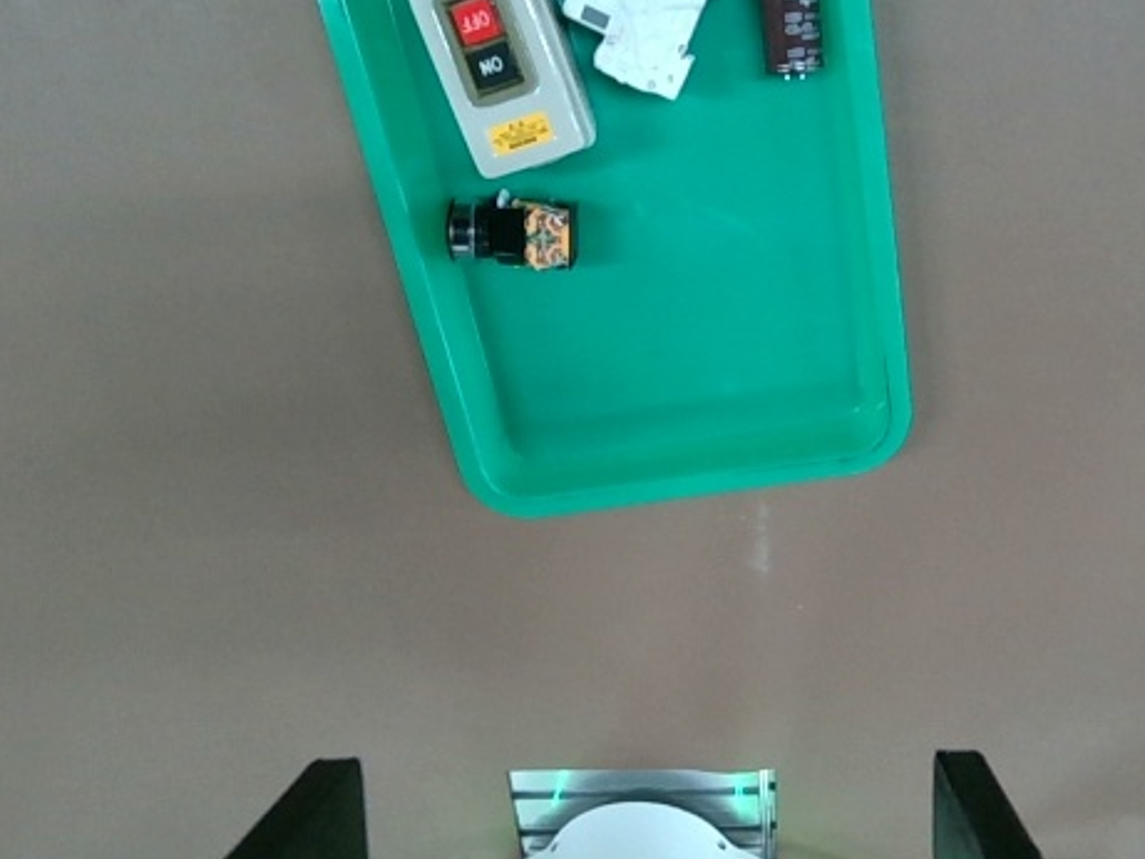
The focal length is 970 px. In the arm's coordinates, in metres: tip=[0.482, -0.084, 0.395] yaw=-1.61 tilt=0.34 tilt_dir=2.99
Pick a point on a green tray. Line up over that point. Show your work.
Green tray: pixel (716, 348)
Spot straight below the gripper: (723, 218)
Gap right in the picture ≈ -0.005 m
Gap up in the picture ≈ -0.076 m
Picture right, in the arm's axes = (cos(yaw), sin(yaw)) = (cos(-1.61), sin(-1.61)) = (-0.039, -0.999)
Picture up, in the arm's axes = (-sin(yaw), cos(yaw)) = (0.999, -0.039)
Move = gap right * picture right + gap up * picture up = -0.005 * (-0.039, -0.999) + (-0.076) * (0.999, -0.039) = (-0.076, 0.008) m
Target = tip + move = (0.482, -0.084) + (-0.076, 0.008) = (0.406, -0.076) m
Distance to move = sqrt((-0.076)^2 + 0.008^2) = 0.076 m
Lined up before moving (within 0.02 m)? 0.076 >= 0.02, so no
